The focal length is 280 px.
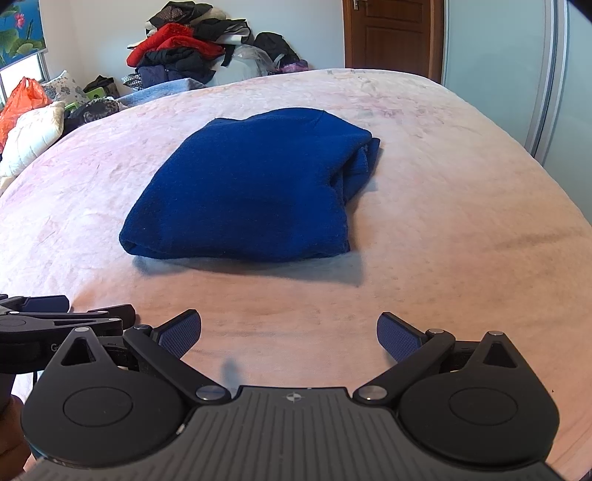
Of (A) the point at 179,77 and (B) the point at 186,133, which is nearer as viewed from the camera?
(B) the point at 186,133

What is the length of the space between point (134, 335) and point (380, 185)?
23.9 centimetres

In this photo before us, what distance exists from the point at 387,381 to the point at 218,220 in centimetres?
17.4

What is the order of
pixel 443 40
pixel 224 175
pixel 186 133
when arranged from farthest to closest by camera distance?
pixel 443 40 → pixel 186 133 → pixel 224 175

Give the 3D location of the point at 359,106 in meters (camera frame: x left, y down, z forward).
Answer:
(-0.114, -0.241, 0.420)

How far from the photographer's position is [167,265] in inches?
8.14

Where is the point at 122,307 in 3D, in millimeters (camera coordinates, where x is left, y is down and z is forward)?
(120, 43, 166)

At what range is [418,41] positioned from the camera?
5.590 feet

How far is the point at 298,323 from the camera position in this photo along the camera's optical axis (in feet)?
0.54

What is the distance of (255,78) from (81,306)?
0.71 m

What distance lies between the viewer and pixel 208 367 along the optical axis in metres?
0.15

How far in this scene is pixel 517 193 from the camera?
23.4 cm

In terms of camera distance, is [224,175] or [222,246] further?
[224,175]

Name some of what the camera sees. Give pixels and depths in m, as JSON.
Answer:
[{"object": "wooden door", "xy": [392, 36], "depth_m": 1.706}, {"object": "folded blue garment", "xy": [251, 191], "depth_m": 0.217}]

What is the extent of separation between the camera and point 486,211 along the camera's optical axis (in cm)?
21.7

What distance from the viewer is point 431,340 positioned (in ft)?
0.27

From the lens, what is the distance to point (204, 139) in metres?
0.27

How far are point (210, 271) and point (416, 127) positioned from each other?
13.54 inches
